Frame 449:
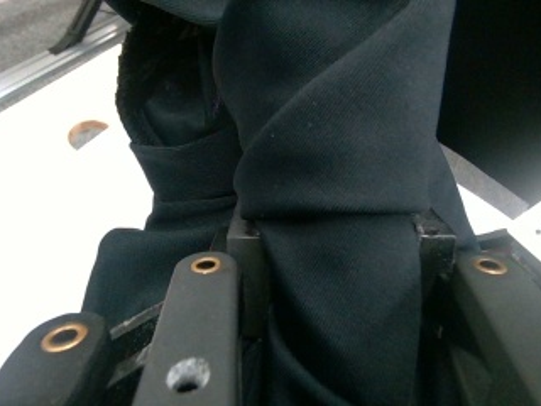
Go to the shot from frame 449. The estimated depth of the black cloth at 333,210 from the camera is 2.8 inches.
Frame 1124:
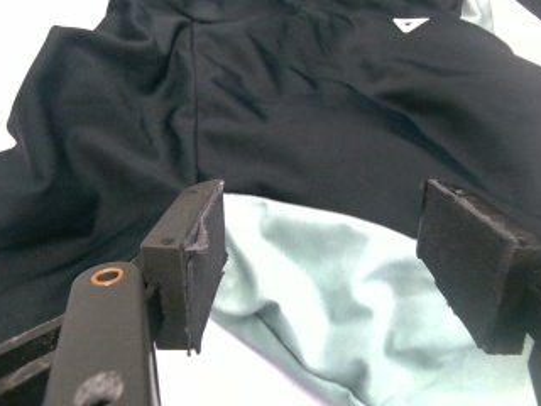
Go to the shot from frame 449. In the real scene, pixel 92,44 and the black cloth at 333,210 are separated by 59.5 inches, point to point.
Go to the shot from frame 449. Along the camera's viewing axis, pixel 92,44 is 51.9 inches out.
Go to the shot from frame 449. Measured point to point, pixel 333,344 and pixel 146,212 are 12.9 inches apart.
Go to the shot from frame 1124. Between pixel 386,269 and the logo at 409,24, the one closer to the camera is pixel 386,269.
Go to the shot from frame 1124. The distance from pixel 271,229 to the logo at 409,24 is 8.5 inches.
